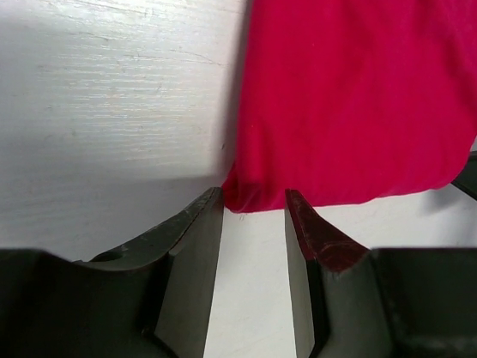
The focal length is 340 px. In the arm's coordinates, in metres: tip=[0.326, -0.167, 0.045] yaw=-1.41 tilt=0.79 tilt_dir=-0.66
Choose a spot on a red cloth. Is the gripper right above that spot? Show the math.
Red cloth: at (375, 65)
Going straight down, the gripper lands at: (229, 180)
Gap right in the image ≈ 0.086 m
Gap up in the image ≈ 0.050 m
Image right, in the arm's axes = (cos(yaw), sin(yaw)) = (cos(-1.41), sin(-1.41)) = (0.160, -0.987)
Image up, in the arm's axes = (-sin(yaw), cos(yaw)) = (0.987, 0.160)
Move = gap right · image right + gap up · image up = 0.086 · (0.160, -0.987) + 0.050 · (0.987, 0.160) = (0.063, -0.077) m
Target = tip + move = (0.326, -0.167) + (0.063, -0.077) = (0.389, -0.244) m
Distance to move = √(0.063² + (-0.077)²) = 0.099 m
Lined up (within 0.02 m)? 0.099 ≥ 0.02, so no
